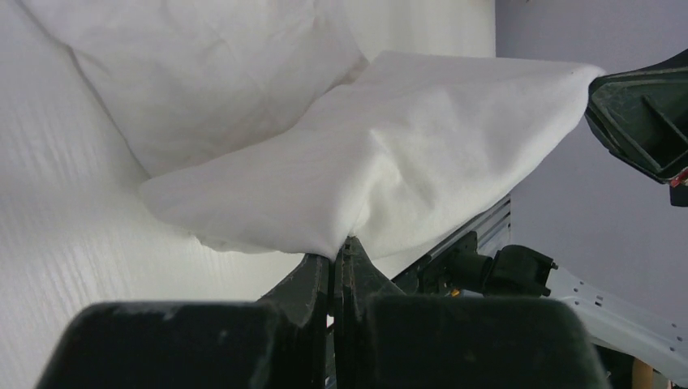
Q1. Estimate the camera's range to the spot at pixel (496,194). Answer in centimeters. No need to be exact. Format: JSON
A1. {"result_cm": 17}

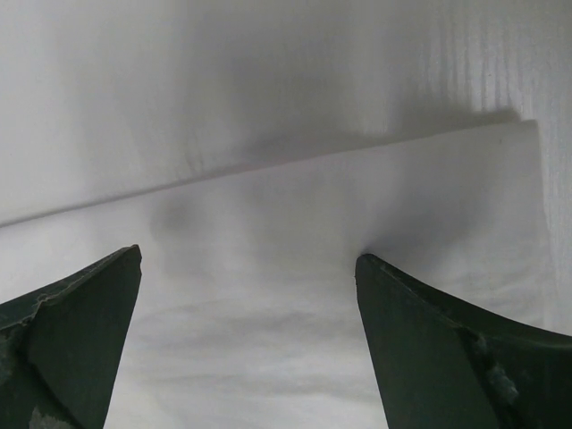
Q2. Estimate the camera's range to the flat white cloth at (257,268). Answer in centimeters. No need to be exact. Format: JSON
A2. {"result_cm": 17}

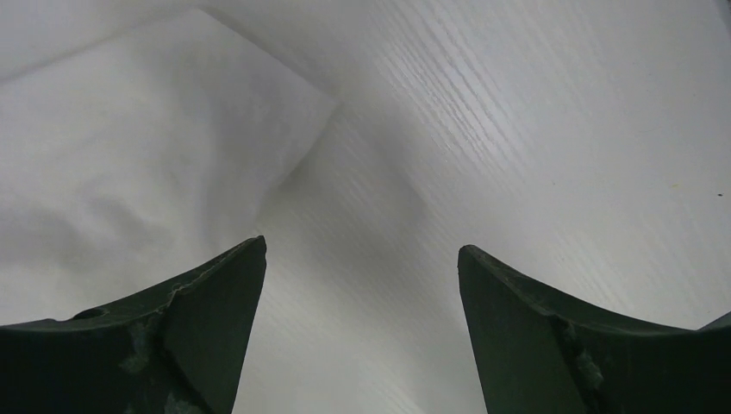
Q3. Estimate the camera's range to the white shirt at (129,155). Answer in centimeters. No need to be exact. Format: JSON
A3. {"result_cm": 16}

